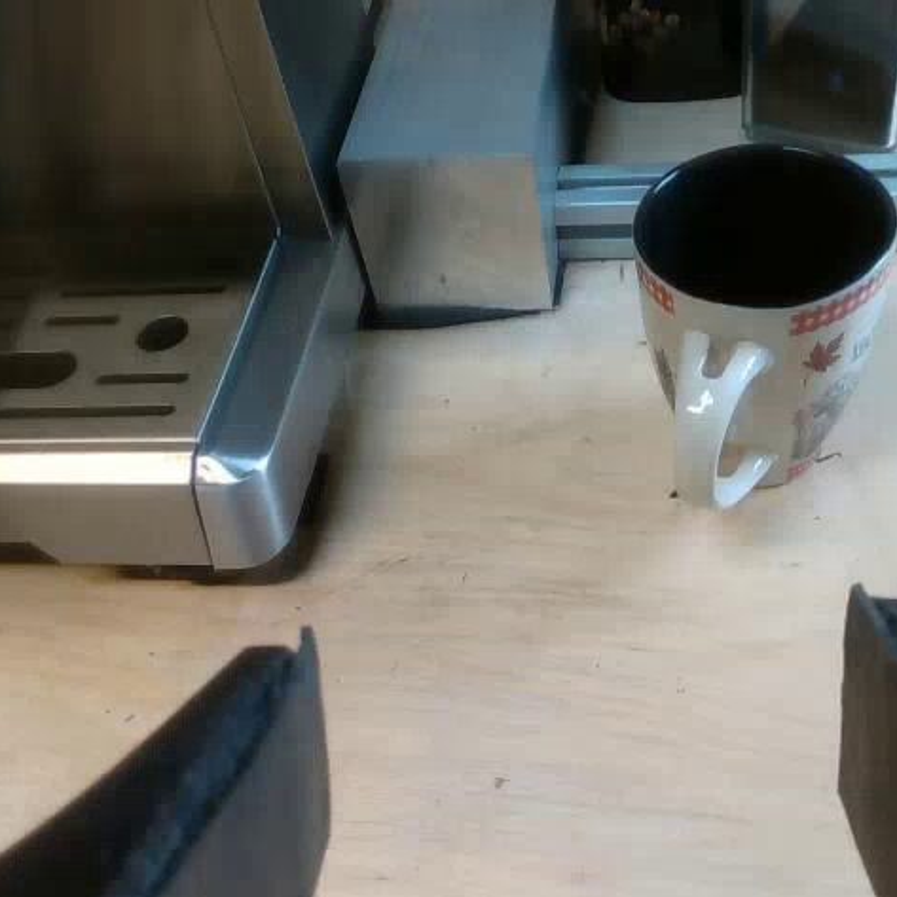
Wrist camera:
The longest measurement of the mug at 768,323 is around 0.115 m.
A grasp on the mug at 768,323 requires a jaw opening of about 0.074 m.
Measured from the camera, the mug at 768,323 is 0.342 m away.
